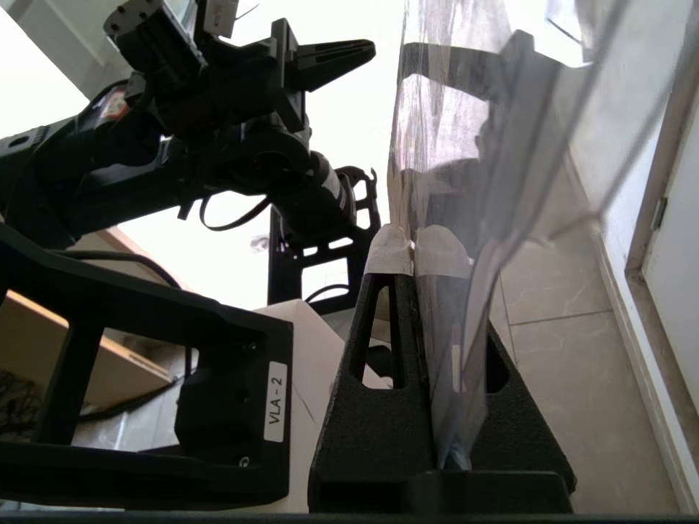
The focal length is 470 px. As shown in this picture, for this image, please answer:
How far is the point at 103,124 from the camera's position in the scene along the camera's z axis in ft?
1.274

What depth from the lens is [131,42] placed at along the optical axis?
0.335 metres

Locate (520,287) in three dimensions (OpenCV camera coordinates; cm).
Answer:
(53.4, 8.0, 144.3)

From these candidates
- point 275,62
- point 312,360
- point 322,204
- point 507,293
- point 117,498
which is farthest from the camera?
point 507,293

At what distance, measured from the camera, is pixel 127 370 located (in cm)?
146.0

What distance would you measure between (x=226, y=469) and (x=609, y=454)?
123.1 centimetres

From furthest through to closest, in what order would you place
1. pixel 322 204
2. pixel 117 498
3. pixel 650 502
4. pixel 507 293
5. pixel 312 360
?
pixel 507 293 > pixel 650 502 > pixel 322 204 > pixel 312 360 > pixel 117 498

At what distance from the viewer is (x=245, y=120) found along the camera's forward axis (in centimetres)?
40.4

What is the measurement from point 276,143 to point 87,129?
153 millimetres

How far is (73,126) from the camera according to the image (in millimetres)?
400

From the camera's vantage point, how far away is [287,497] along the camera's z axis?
20.4 cm

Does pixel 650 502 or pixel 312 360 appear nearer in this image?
pixel 312 360

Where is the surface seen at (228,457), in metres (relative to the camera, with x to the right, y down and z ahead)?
(-0.053, 0.085, 0.206)

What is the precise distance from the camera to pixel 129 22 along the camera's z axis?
1.086ft

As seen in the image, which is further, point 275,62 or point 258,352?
point 275,62

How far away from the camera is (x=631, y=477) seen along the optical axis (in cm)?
108.6

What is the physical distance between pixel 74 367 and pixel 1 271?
4.9 cm

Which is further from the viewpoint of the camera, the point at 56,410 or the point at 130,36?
the point at 130,36

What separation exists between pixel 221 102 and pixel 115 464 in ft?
0.968

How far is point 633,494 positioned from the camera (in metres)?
1.065

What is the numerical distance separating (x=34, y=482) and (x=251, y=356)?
94 mm

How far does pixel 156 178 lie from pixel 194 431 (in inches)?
10.96

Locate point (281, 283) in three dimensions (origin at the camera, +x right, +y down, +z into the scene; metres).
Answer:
(-0.079, 0.025, 0.551)
